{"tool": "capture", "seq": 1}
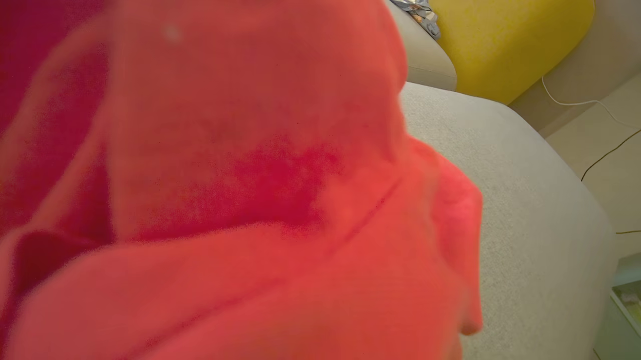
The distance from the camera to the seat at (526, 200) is 13.5in.
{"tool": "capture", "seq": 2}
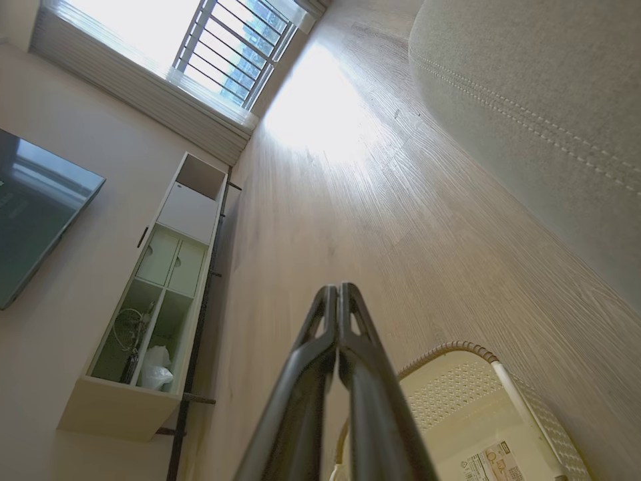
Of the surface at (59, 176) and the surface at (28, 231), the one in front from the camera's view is the surface at (28, 231).
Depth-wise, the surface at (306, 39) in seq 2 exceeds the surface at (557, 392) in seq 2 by 105.6in.
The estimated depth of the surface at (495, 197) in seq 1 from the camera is 12.2in.
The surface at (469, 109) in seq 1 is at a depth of 17.9in.
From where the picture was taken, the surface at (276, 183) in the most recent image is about 76.7in away.
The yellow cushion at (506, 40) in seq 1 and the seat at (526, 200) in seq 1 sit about 21.7in from each other.
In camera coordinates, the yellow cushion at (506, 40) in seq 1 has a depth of 25.6in.
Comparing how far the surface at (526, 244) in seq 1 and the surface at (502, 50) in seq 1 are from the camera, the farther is the surface at (502, 50) in seq 1.
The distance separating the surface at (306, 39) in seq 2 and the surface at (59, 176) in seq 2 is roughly 91.8in.
